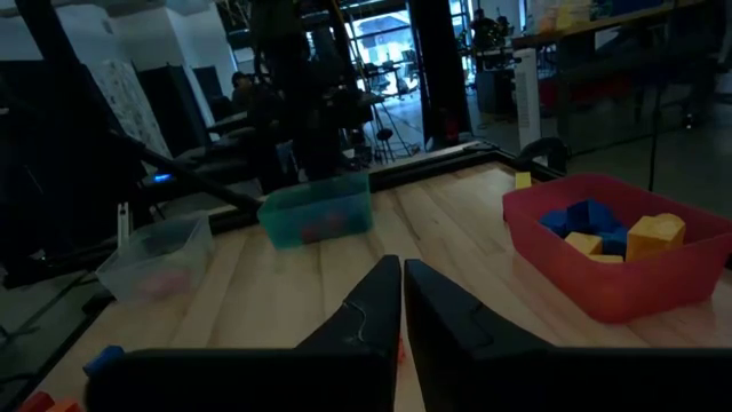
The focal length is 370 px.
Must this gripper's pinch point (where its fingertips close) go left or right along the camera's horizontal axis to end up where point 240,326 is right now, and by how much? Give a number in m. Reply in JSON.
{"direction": "left", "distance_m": 0.161}

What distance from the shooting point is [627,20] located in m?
2.54

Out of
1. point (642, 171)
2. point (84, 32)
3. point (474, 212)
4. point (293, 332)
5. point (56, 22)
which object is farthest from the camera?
point (84, 32)

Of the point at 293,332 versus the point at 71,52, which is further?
the point at 71,52

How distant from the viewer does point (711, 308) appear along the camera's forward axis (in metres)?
0.31

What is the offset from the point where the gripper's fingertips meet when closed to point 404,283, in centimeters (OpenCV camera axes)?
(-0.2, 0.1, -1.4)

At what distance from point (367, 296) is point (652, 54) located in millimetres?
3804

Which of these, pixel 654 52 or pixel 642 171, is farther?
pixel 654 52

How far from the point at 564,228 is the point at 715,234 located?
0.13 m

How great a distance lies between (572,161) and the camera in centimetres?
299.5

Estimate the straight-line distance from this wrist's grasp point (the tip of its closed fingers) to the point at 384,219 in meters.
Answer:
0.53

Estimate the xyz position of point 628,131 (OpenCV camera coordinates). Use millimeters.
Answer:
(2314, -691, 3293)

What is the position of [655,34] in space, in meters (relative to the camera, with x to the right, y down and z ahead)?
(2.359, -1.427, 3.033)

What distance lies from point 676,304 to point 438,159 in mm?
553

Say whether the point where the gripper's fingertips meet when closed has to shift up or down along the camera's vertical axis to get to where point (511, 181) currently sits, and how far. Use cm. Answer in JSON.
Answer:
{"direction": "up", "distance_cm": 6.7}

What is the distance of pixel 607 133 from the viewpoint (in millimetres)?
3330

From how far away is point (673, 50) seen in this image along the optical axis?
116.28 inches

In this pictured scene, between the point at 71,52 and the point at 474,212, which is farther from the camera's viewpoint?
the point at 71,52

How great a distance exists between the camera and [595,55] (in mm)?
3002

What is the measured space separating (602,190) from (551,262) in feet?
0.46

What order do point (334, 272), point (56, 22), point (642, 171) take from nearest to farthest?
point (334, 272)
point (56, 22)
point (642, 171)

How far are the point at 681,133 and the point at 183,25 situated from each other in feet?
18.48

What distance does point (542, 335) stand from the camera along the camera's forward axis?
0.32m

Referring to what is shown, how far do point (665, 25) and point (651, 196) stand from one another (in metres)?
3.67

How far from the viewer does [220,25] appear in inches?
195.32

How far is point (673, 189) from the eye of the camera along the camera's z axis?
2.22m

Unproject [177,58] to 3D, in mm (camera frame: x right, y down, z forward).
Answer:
(-2559, -2002, 4952)
